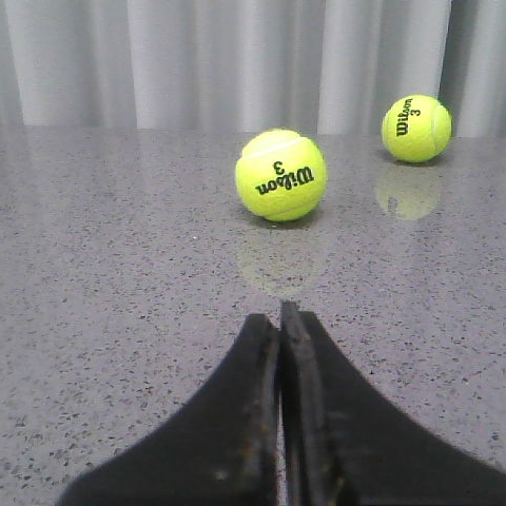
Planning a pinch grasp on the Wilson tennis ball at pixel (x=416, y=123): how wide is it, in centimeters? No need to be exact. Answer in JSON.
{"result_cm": 7}
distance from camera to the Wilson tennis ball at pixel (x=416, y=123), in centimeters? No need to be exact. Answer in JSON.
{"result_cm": 50}
